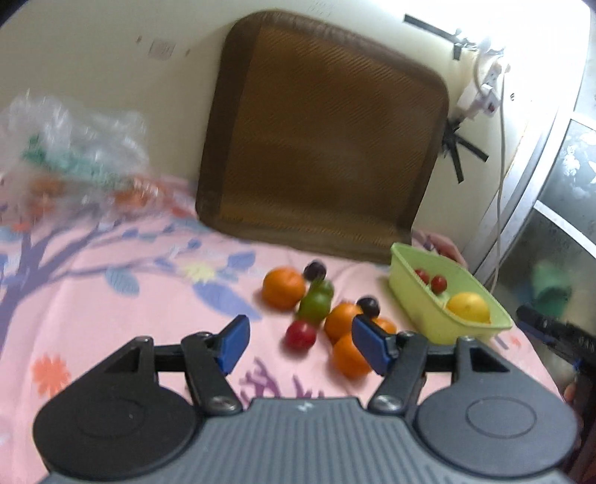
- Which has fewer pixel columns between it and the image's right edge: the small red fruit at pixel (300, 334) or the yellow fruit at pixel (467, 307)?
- the yellow fruit
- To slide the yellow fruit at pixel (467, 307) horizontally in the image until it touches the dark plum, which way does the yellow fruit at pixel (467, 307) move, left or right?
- left
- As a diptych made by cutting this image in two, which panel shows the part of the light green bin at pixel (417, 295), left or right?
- right
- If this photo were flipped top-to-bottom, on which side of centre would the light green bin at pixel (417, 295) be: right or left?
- right
